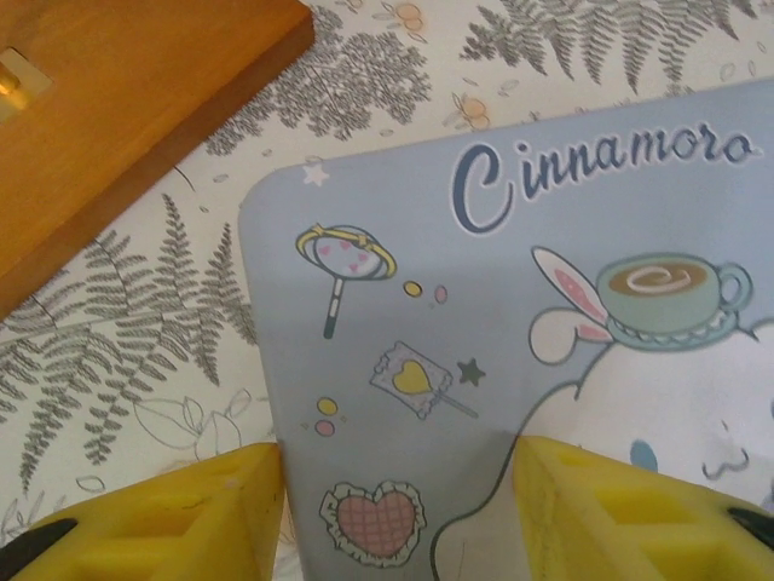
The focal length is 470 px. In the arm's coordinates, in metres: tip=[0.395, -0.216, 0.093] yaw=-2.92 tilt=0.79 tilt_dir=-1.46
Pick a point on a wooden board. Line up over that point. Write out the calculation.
Wooden board: pixel (149, 75)
Spot straight below the gripper: (400, 463)
Gap right in the image ≈ -0.090 m
Gap up in the image ≈ 0.142 m
Image right, in the arm's axes = (cos(yaw), sin(yaw)) = (cos(-2.92), sin(-2.92)) = (-0.976, -0.220)
Image up, in the arm's axes = (-sin(yaw), cos(yaw)) = (0.220, -0.976)
Move = gap right × image right + gap up × image up = -0.090 × (-0.976, -0.220) + 0.142 × (0.220, -0.976) = (0.119, -0.119) m
New position = tip + move = (0.395, -0.216) + (0.119, -0.119) = (0.514, -0.335) m
Distance to move = √(0.119² + (-0.119)²) = 0.168 m
Lined up before the move (within 0.02 m)? 0.168 ≥ 0.02, so no
